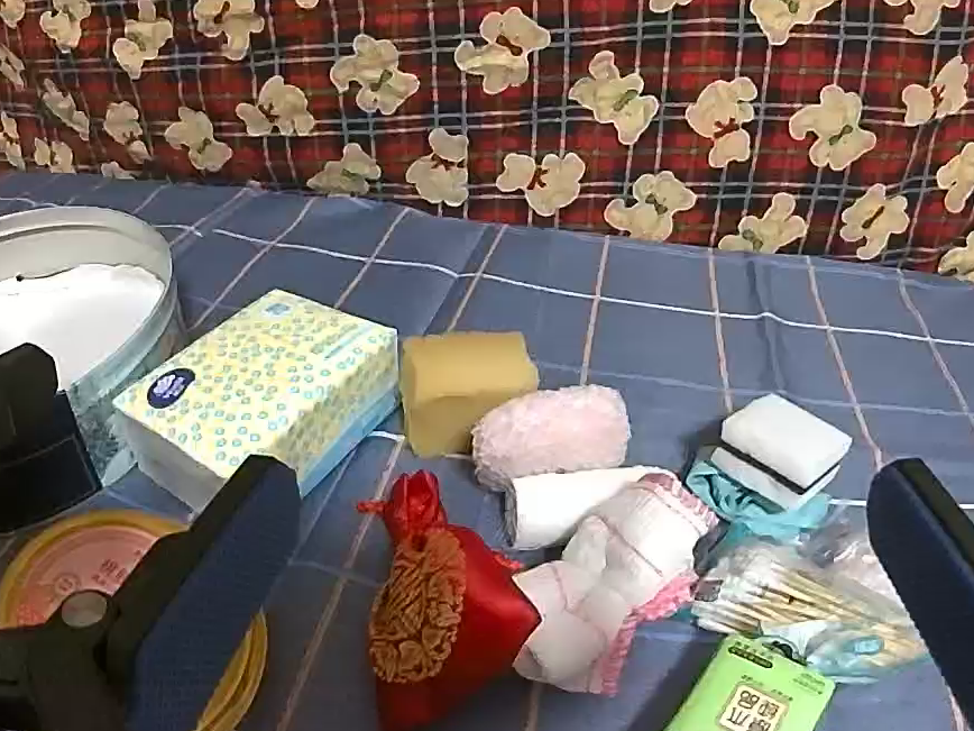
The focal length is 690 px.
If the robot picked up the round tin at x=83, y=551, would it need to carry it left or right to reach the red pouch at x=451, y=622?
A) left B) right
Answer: B
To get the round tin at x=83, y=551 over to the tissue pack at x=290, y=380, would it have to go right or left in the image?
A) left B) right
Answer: B
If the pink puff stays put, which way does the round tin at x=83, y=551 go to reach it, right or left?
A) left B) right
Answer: B
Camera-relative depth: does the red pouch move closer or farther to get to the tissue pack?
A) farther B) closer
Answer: A
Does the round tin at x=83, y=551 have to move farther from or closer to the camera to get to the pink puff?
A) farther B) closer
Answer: A
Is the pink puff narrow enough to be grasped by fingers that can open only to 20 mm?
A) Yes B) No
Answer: B
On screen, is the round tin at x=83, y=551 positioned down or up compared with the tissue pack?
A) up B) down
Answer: B
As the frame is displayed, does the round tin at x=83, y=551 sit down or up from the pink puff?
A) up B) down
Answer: B
